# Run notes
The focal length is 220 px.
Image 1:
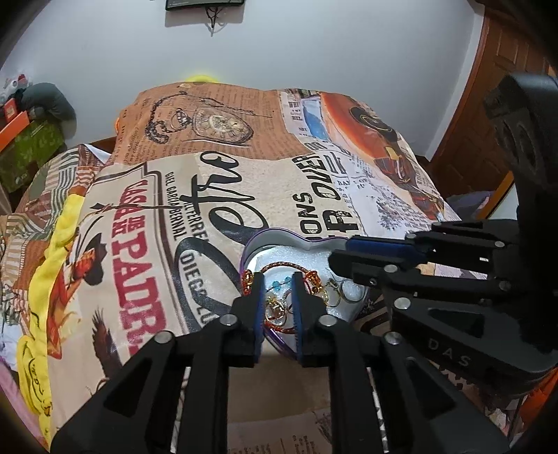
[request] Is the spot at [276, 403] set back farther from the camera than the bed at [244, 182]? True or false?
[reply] false
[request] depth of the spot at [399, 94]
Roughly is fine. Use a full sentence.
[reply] The spot at [399, 94] lies at roughly 48 in from the camera.
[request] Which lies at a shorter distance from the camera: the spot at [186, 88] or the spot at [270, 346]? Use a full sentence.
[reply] Comparing the spot at [186, 88] with the spot at [270, 346], the nearer to the camera is the spot at [270, 346].
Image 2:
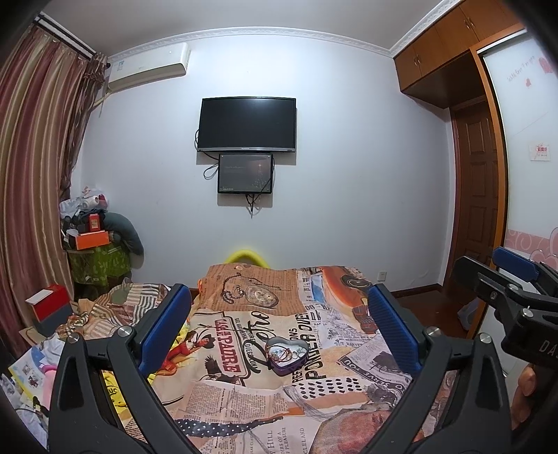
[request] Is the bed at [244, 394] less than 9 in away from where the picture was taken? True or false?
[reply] false
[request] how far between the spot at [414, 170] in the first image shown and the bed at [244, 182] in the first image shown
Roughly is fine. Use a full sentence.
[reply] The actual distance between the spot at [414, 170] in the first image shown and the bed at [244, 182] in the first image shown is close to 17 in.
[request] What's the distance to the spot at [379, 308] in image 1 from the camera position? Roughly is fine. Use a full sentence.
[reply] The estimated depth of the spot at [379, 308] in image 1 from the camera is 6 in.
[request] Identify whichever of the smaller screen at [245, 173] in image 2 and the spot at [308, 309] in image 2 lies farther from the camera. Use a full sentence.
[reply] Of the smaller screen at [245, 173] in image 2 and the spot at [308, 309] in image 2, the one farther from the camera is the smaller screen at [245, 173] in image 2.
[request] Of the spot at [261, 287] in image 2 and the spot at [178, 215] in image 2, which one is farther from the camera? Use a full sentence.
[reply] Between the spot at [178, 215] in image 2 and the spot at [261, 287] in image 2, the greater distance from the camera belongs to the spot at [178, 215] in image 2.
